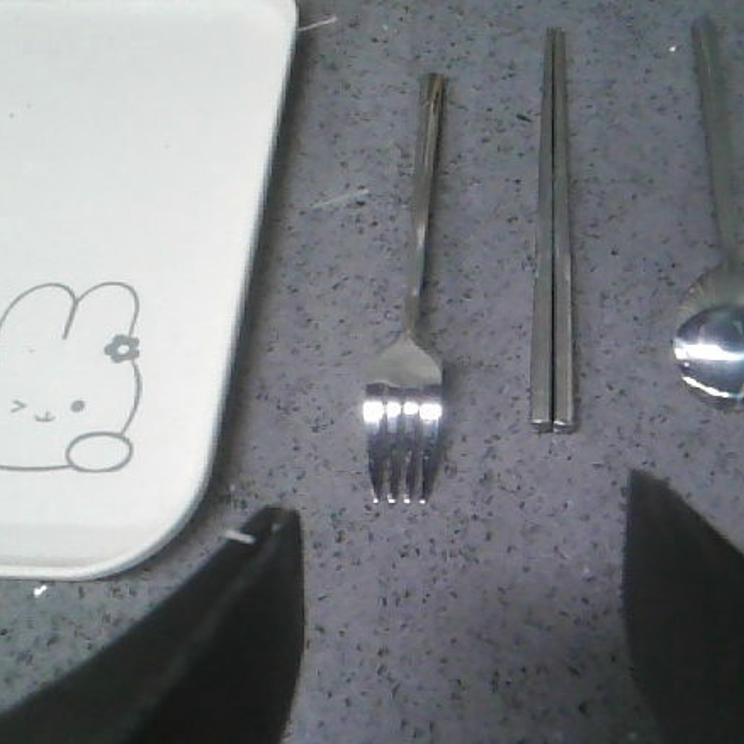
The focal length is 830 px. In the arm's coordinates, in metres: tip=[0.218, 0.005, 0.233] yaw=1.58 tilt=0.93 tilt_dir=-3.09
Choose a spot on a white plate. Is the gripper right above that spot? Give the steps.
White plate: pixel (95, 107)
Going straight down, the gripper lands at: (504, 712)
Offset right in the image ≈ -0.156 m
Offset up in the image ≈ 0.228 m
Image right, in the arm's axes = (cos(yaw), sin(yaw)) = (cos(1.58), sin(1.58)) = (-0.009, 1.000)
Image up, in the arm's axes = (-sin(yaw), cos(yaw)) = (-1.000, -0.009)
Move = offset right × image right + offset up × image up = -0.156 × (-0.009, 1.000) + 0.228 × (-1.000, -0.009) = (-0.227, -0.158) m
New position = tip + move = (0.218, 0.005) + (-0.227, -0.158) = (-0.009, -0.153) m
Distance to move = √((-0.227)² + (-0.158)²) = 0.277 m
Lined up (within 0.02 m)? 0.277 ≥ 0.02, so no
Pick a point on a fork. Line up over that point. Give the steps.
Fork: pixel (401, 403)
Going straight down, the gripper lands at: (504, 712)
Offset right in the image ≈ -0.029 m
Offset up in the image ≈ 0.090 m
Image right, in the arm's axes = (cos(yaw), sin(yaw)) = (cos(1.58), sin(1.58)) = (-0.009, 1.000)
Image up, in the arm's axes = (-sin(yaw), cos(yaw)) = (-1.000, -0.009)
Move = offset right × image right + offset up × image up = -0.029 × (-0.009, 1.000) + 0.090 × (-1.000, -0.009) = (-0.090, -0.030) m
New position = tip + move = (0.218, 0.005) + (-0.090, -0.030) = (0.128, -0.025) m
Distance to move = √((-0.090)² + (-0.030)²) = 0.095 m
Lined up before moving (within 0.02 m)? 0.095 ≥ 0.02, so no
